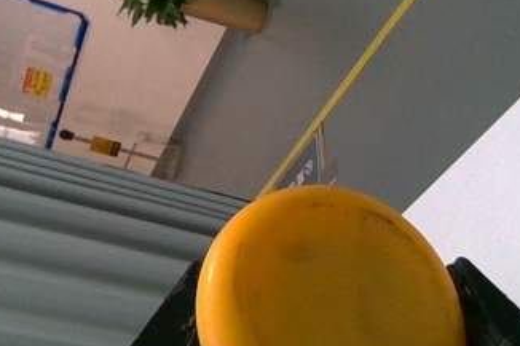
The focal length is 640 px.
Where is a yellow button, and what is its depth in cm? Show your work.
Position in the image: (330, 322)
Edges: (198, 330), (463, 330)
Apparent span = 463 - 198 = 265 px
Actual span: about 3.4 cm
Distance from the camera = focal length * actual span / apparent span = 640 * 3.4 / 265 = 8.2 cm
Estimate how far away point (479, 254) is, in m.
0.50
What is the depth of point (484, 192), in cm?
51.3
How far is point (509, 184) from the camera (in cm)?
48.8
